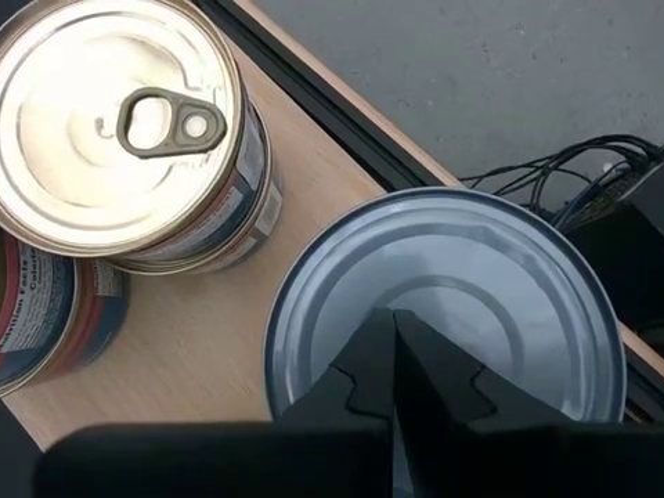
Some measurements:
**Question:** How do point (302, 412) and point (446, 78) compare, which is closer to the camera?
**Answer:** point (302, 412)

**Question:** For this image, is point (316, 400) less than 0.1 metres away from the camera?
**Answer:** yes

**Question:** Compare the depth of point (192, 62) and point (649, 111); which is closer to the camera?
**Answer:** point (192, 62)

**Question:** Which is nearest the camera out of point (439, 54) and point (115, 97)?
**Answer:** point (115, 97)

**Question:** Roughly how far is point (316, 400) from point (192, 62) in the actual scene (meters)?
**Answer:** 0.109

